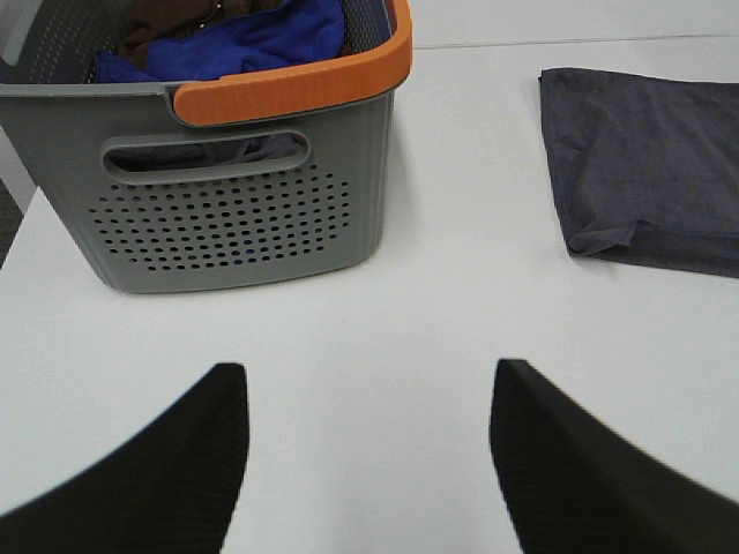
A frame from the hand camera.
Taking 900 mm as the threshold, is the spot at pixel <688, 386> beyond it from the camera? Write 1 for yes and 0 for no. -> 0
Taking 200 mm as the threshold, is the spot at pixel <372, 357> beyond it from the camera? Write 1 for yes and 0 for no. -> 1
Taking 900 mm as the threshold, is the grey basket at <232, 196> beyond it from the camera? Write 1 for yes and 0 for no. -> 0
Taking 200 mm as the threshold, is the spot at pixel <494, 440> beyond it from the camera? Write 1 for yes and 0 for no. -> 0
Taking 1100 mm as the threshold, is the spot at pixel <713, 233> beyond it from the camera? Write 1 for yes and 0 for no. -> 0
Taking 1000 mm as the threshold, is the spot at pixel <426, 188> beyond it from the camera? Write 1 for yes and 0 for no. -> 0
